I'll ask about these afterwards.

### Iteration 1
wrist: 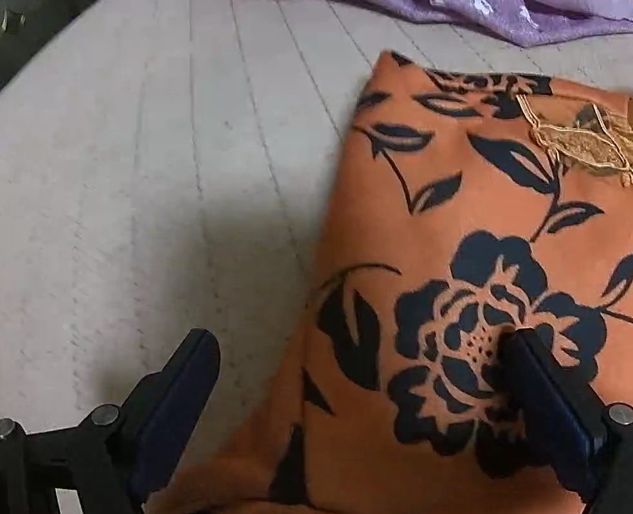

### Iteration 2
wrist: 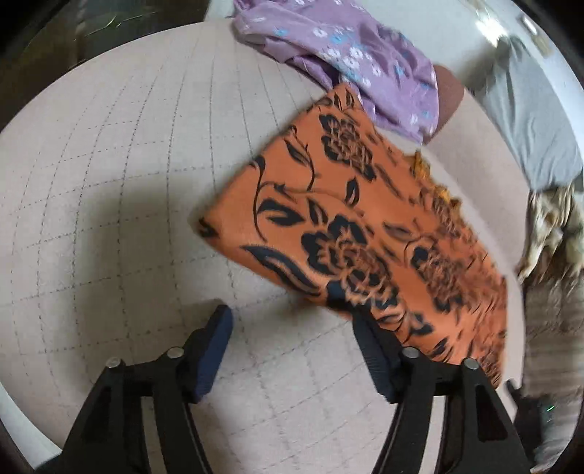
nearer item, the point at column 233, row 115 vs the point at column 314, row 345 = the point at column 314, row 345
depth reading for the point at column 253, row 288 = 5 inches
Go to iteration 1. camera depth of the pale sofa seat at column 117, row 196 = 7 inches
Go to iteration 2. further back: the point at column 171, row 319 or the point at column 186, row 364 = the point at column 171, row 319
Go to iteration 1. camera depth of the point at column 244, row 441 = 4 inches
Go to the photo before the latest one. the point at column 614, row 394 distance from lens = 3 inches
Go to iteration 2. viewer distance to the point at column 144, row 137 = 5 inches
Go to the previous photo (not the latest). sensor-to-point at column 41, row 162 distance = 8 inches
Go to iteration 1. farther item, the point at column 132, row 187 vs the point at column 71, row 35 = the point at column 71, row 35
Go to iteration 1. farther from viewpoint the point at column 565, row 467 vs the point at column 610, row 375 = the point at column 610, row 375
